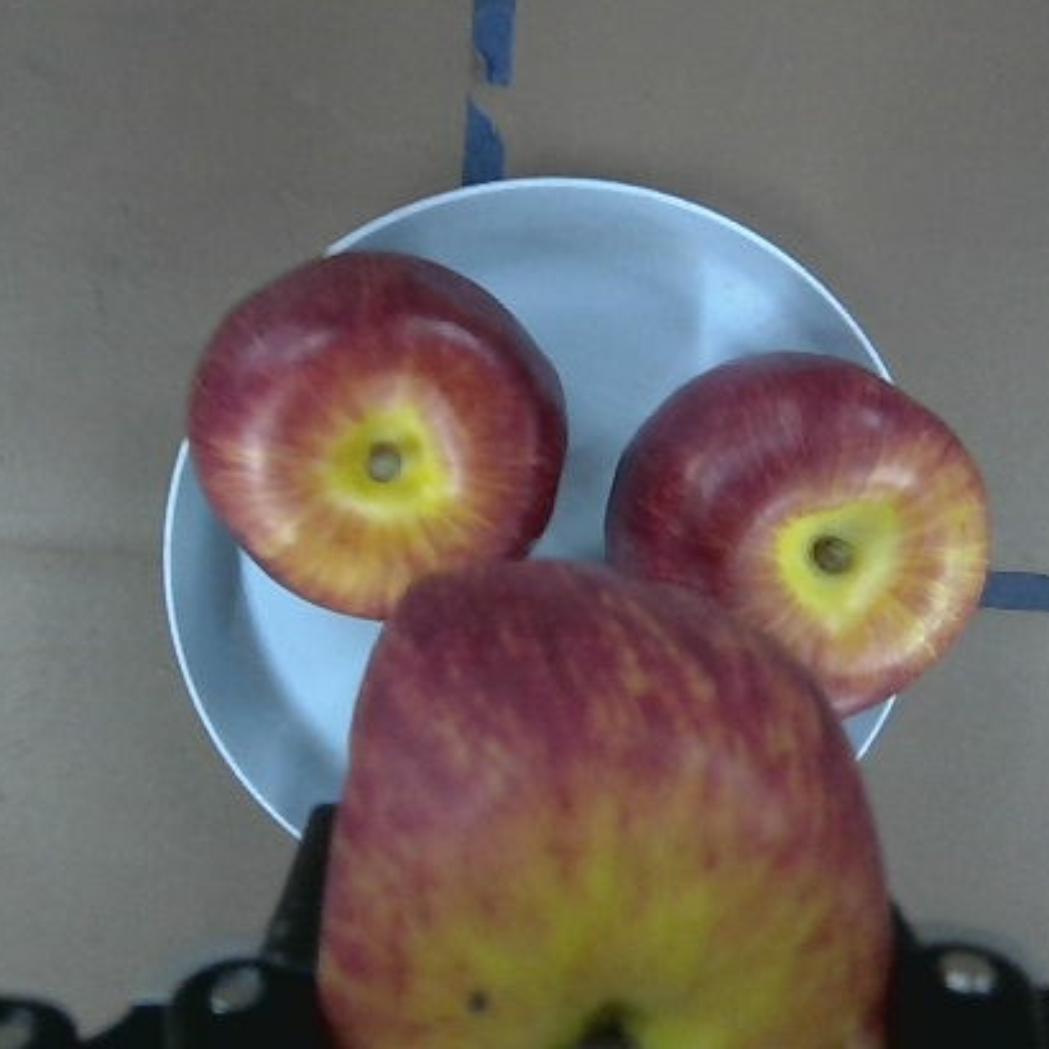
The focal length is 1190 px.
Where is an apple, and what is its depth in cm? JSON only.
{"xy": [608, 838], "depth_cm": 10.7}
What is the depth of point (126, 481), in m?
0.30
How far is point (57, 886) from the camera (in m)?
0.31
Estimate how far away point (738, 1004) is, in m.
0.11
